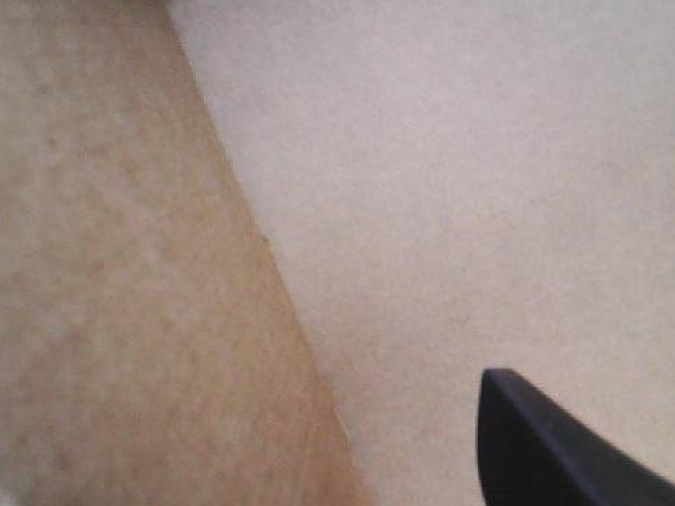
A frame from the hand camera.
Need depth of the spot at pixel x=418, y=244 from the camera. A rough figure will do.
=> About 18 cm.
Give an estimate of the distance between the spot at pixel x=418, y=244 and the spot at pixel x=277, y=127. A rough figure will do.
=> About 5 cm.
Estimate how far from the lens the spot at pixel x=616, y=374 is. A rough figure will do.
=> About 19 cm.
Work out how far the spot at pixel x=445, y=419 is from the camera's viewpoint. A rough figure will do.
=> About 19 cm.
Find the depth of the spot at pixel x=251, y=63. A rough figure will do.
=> About 18 cm.
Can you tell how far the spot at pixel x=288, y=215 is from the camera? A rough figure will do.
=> About 18 cm.
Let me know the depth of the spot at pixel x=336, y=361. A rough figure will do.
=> About 18 cm.
